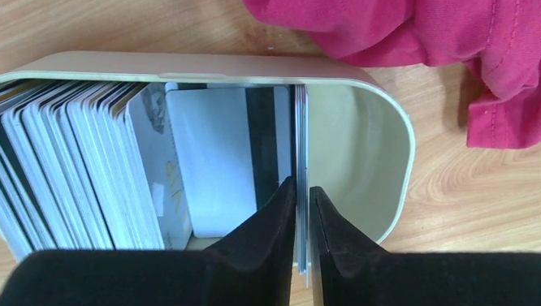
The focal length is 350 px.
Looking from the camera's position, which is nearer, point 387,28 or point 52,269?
point 52,269

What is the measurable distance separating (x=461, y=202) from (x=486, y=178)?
0.074ft

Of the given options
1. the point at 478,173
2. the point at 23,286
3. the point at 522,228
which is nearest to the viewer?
the point at 23,286

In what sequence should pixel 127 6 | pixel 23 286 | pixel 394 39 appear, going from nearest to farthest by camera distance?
pixel 23 286
pixel 394 39
pixel 127 6

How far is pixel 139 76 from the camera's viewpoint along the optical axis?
134mm

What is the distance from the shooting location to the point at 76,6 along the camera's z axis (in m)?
0.164

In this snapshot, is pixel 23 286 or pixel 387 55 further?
pixel 387 55

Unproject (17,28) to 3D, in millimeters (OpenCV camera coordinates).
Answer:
(-115, -57, 169)

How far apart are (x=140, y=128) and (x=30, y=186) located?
0.047m

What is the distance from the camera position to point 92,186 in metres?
0.140

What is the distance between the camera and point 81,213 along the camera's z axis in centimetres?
14.7

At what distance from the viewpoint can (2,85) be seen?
138mm

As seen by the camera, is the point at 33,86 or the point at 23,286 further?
the point at 33,86

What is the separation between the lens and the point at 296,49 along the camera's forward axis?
17.3 cm

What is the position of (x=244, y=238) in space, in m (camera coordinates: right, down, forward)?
(-0.006, 0.021, 0.088)

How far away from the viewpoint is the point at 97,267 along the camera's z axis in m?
0.035

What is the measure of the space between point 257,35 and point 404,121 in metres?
0.081

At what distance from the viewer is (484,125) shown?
0.562ft

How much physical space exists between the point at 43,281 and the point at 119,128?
3.94 inches

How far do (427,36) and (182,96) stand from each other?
103 mm

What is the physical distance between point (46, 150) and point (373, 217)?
5.88 inches

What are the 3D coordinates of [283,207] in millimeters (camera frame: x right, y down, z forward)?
(4, 17, 112)

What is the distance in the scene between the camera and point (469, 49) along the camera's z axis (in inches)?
4.25
